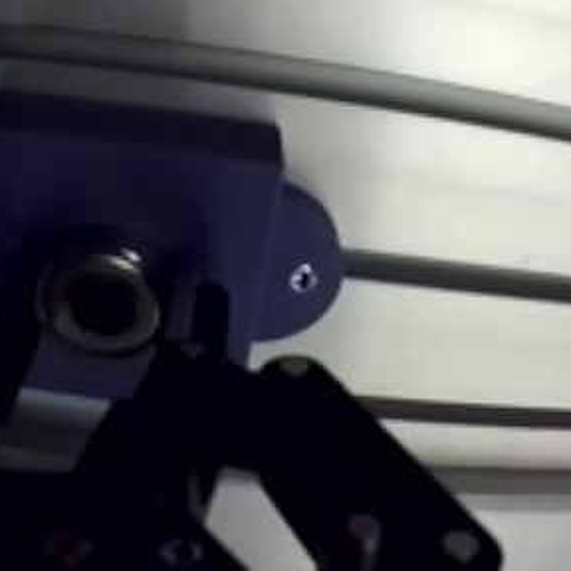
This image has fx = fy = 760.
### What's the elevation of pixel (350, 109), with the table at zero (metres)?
It's 0.00 metres up.

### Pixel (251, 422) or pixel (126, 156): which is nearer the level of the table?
It's pixel (126, 156).

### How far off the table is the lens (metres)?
It's 0.18 metres up.

